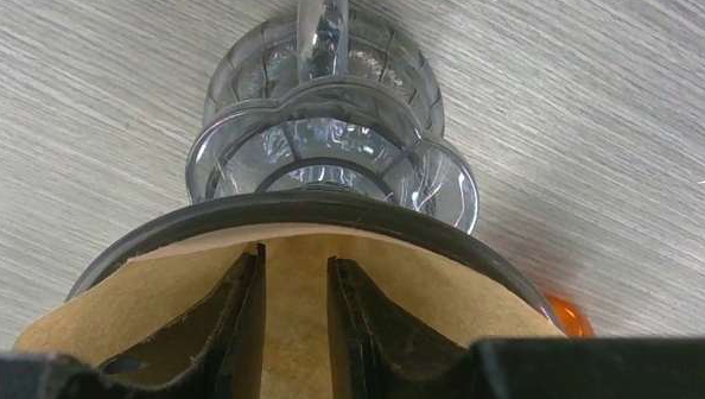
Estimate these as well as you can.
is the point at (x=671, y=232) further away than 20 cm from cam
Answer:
yes
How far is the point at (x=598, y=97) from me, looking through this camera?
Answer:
25.6 cm
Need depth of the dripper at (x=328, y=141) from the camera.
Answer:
15.2 cm
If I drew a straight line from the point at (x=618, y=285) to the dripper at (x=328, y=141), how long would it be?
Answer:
23.7 cm
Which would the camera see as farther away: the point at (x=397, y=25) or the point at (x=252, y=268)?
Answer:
the point at (x=397, y=25)
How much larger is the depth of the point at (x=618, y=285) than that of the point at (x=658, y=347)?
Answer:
27.5 cm
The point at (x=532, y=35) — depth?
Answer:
24.0 cm
